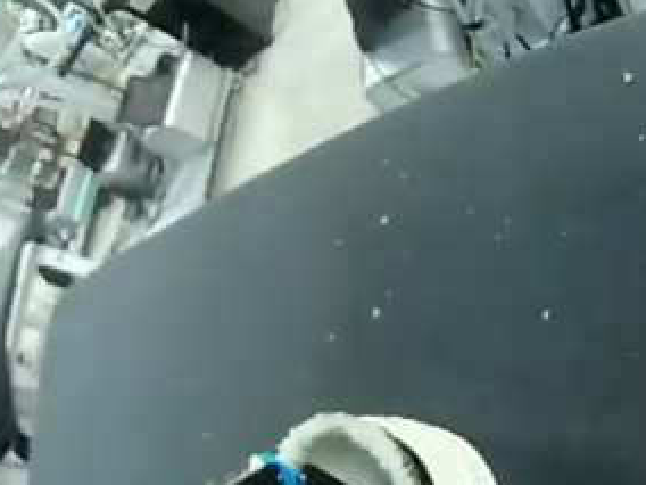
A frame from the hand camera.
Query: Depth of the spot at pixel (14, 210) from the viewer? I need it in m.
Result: 3.50
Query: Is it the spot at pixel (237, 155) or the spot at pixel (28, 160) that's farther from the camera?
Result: spot at pixel (28, 160)
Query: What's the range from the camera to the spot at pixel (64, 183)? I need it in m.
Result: 2.87
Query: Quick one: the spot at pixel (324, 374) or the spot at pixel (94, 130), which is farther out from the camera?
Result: spot at pixel (94, 130)
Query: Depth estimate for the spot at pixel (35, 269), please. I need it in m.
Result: 1.10
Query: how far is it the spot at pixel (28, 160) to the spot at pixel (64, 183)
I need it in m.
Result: 0.67
